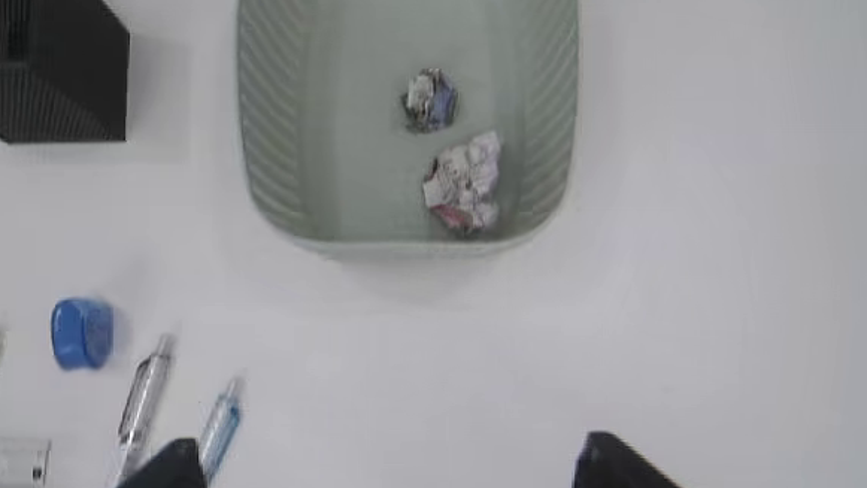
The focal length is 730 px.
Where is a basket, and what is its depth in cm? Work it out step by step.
Position in the image: (264, 108)
Edges: (239, 114), (576, 114)
Size in pixels = 576 - 239 = 337 px
True size ≈ 15.7 cm
Distance from the camera = focal length · true size / size in pixels = 730 · 15.7 / 337 = 34.0 cm
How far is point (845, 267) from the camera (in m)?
0.405
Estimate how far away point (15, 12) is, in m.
0.407
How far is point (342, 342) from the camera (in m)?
0.413
